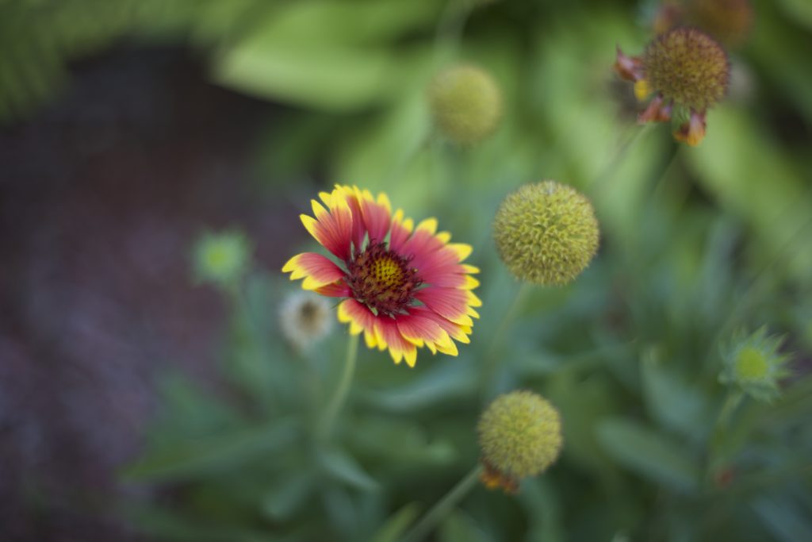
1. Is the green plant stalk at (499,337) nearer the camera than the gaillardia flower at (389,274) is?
No
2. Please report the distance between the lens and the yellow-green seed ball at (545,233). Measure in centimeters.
25.2 cm
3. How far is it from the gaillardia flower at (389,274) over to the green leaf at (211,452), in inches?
3.7 in
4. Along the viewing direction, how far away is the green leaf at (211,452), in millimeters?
305 mm
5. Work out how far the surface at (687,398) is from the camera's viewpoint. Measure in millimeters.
345 mm
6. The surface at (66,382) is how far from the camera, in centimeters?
43.1 cm
